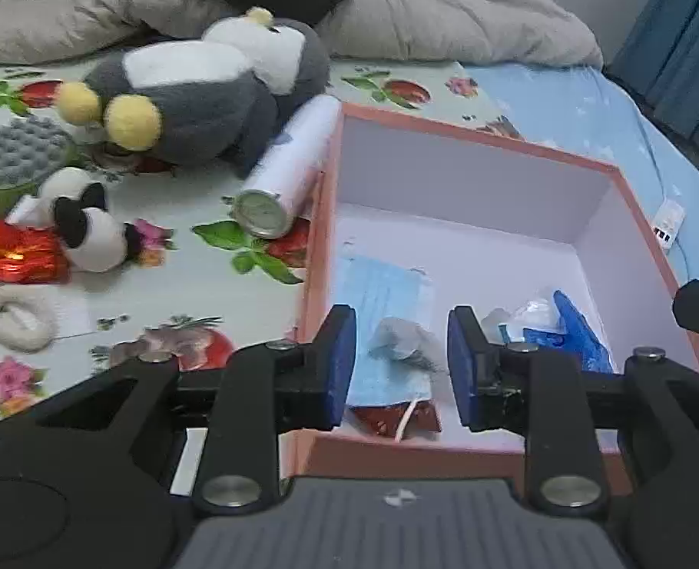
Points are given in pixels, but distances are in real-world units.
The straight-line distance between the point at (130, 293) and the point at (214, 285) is 75 mm.
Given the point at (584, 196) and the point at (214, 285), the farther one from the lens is the point at (584, 196).
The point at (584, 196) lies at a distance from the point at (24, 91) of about 662 mm.
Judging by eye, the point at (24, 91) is 583 mm from the camera.
